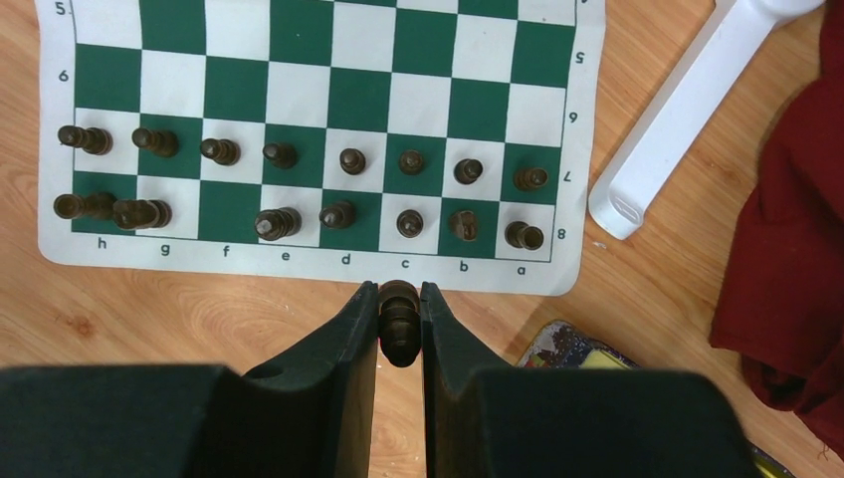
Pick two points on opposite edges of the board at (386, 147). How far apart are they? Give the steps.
Real span ≈ 33.5 cm
Opposite edges: (40, 147), (591, 147)
Apparent span = 591 − 40 = 551 px
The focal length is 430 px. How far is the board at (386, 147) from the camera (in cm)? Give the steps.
Depth = focal length × real span ÷ apparent span = 430 × 33.5 ÷ 551 = 26.1 cm
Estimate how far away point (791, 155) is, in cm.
25.5
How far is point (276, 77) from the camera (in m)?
0.26
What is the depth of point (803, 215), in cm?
25.7
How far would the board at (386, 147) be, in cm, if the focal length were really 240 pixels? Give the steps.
Depth = focal length × real span ÷ apparent span = 240 × 33.5 ÷ 551 = 14.6 cm
